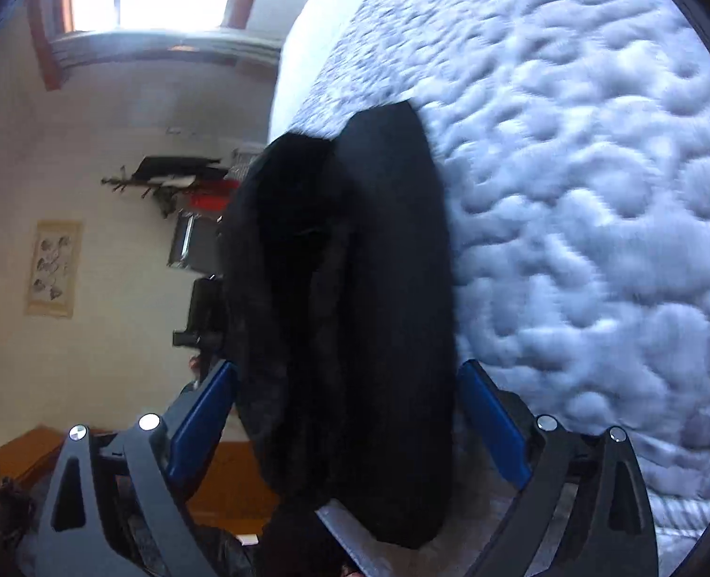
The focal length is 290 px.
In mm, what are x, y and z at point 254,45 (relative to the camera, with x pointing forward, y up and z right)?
(1355, 1642, -668)

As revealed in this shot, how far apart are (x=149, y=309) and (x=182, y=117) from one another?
69.68 inches

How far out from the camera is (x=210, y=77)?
5.578 ft

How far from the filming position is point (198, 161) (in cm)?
181.0

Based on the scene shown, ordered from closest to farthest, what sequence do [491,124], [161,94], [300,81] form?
[491,124]
[300,81]
[161,94]

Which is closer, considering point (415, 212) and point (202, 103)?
point (415, 212)

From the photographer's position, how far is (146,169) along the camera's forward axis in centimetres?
166.8

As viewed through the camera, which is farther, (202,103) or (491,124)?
(202,103)

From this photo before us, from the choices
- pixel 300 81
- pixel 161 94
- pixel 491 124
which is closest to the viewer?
pixel 491 124

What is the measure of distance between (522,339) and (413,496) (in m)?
0.083

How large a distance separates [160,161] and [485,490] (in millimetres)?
2403

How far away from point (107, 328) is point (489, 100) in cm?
272.3

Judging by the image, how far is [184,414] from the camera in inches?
2.83

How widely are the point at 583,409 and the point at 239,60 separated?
2.601 m

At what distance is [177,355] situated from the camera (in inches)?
81.97

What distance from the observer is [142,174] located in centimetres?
169.1

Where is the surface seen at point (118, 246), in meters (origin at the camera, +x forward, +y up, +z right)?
(1.828, 0.354, -1.995)

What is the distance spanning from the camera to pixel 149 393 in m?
1.915

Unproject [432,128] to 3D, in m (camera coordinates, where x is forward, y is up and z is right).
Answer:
(0.138, 0.088, 0.043)

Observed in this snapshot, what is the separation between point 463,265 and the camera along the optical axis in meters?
0.119

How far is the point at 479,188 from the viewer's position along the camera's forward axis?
108 mm

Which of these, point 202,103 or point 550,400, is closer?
point 550,400

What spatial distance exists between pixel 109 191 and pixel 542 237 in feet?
9.427
